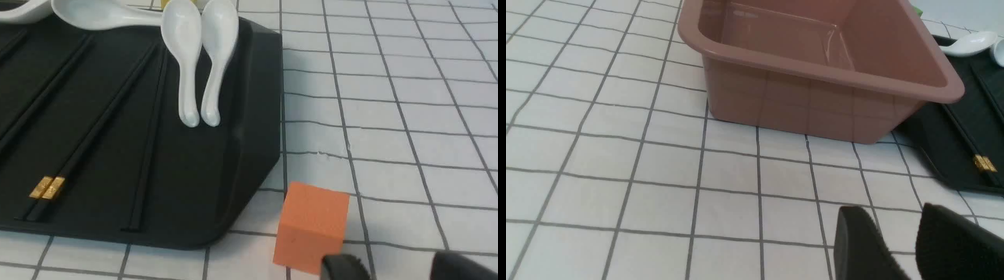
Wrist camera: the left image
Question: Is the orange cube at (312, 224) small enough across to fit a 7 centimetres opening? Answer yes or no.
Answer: yes

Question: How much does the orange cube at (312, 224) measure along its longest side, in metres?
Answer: about 0.051 metres

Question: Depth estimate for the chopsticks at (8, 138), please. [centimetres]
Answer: about 38.0 centimetres

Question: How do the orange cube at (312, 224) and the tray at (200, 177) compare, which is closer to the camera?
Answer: the orange cube

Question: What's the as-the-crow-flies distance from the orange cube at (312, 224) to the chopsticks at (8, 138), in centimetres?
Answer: about 24.5 centimetres

